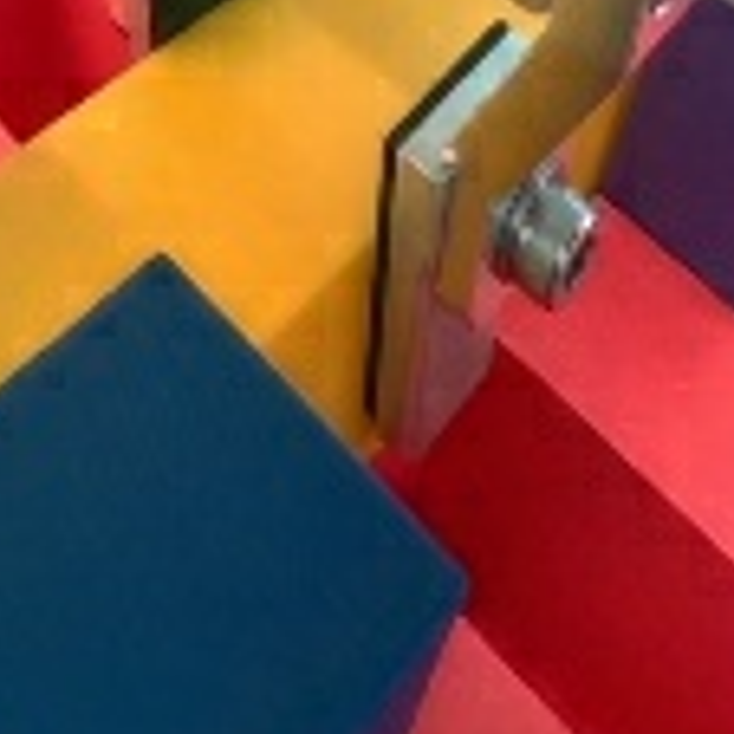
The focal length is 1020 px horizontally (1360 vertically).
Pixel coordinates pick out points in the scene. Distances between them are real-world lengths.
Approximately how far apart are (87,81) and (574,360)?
106 millimetres

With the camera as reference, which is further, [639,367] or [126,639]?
[639,367]

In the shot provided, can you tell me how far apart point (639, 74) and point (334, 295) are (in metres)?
0.072

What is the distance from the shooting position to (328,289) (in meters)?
0.114

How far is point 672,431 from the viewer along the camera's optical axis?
0.156 m

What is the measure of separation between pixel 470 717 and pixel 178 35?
75 mm

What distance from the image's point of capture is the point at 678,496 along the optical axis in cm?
15.0

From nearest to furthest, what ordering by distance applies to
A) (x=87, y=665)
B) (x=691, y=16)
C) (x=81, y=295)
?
(x=87, y=665) → (x=81, y=295) → (x=691, y=16)

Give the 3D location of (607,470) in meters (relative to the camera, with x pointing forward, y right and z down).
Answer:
(0.154, 0.035, 0.012)

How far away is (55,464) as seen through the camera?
0.062m

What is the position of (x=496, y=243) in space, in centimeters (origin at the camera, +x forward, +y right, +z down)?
(11.6, 1.4, -1.0)

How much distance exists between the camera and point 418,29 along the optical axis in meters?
0.141

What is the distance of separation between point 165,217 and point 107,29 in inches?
3.47

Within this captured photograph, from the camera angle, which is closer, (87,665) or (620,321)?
(87,665)

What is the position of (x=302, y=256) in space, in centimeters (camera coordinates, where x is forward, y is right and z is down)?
(11.4, -0.7, -0.9)

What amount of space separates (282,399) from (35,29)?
0.155 metres

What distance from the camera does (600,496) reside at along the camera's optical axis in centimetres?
15.7

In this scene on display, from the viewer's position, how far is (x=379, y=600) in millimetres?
62

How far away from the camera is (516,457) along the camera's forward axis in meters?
0.165

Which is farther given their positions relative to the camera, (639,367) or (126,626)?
(639,367)

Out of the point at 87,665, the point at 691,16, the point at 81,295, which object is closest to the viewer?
the point at 87,665

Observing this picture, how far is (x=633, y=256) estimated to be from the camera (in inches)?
6.81

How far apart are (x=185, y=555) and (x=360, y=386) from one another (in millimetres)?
74
